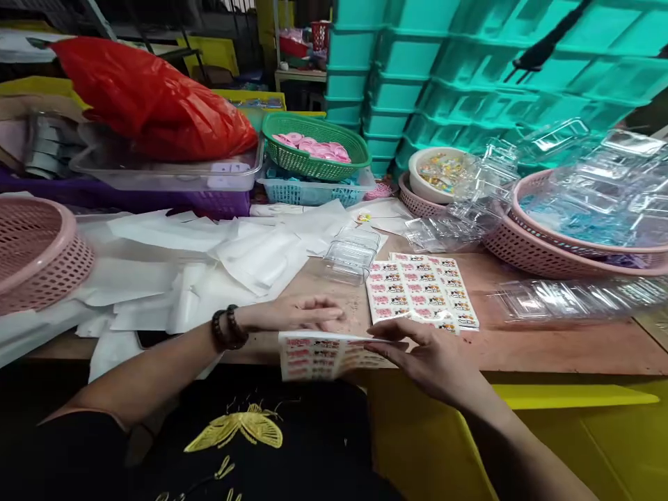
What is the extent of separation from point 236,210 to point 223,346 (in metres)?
0.379

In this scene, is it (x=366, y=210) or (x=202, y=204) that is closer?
(x=202, y=204)

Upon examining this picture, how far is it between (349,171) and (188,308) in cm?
50.3

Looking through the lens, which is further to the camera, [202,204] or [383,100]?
[383,100]

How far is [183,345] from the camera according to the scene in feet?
0.814

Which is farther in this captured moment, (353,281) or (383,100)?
(383,100)

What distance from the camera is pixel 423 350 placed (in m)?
0.227

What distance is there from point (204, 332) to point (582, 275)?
69.9 centimetres

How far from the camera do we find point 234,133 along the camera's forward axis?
0.440m

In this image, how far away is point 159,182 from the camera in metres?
0.383

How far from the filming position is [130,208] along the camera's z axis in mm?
423

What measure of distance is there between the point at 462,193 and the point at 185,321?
64.5 cm

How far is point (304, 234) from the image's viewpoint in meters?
0.532

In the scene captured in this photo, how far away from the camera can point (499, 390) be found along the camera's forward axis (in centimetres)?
34.1

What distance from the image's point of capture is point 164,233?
337 mm

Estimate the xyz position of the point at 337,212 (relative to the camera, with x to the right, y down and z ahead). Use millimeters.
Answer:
(7, -127, 562)

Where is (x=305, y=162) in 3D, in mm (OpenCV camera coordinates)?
(-61, -249, 472)

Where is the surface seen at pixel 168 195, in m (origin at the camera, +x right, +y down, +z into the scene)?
(-0.339, -0.147, 0.430)

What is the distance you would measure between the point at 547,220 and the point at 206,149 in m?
0.722

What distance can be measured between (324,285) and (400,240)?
25.8 cm

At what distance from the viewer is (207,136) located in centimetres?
39.4
